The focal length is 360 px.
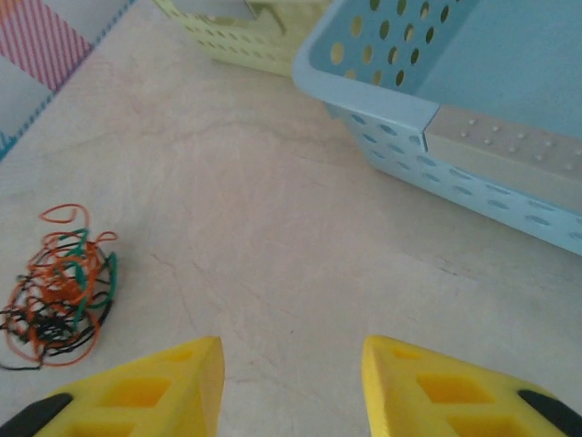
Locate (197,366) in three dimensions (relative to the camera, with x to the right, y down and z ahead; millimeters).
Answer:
(-19, 31, 74)

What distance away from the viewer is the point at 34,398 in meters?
0.255

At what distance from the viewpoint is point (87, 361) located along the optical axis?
247 mm

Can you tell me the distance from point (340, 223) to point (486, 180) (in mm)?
104

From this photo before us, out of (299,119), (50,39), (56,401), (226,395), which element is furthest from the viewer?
(50,39)

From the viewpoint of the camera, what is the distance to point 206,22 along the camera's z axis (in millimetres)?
259

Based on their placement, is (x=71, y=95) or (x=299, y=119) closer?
(x=299, y=119)

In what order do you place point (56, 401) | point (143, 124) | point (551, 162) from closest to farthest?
point (56, 401) → point (551, 162) → point (143, 124)

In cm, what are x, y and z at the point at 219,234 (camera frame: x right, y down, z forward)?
(-4.7, 1.1, 24.0)

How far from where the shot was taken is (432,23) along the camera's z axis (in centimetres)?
19.1

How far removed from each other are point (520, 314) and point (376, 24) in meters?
0.140

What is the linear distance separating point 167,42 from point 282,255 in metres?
0.299

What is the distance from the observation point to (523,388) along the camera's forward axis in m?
0.065

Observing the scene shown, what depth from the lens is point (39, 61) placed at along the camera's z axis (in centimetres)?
48.4

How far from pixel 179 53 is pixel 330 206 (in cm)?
25.7

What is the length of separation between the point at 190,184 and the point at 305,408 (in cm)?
17.5

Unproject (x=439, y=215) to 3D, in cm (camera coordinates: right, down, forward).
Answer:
(7.4, -0.2, 18.1)

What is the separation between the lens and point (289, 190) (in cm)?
22.9

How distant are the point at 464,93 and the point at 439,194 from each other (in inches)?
2.45

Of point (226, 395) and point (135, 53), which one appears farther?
point (135, 53)

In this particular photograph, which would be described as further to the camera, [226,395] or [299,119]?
[299,119]

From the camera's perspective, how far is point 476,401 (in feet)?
0.212

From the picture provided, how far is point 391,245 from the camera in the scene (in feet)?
0.609
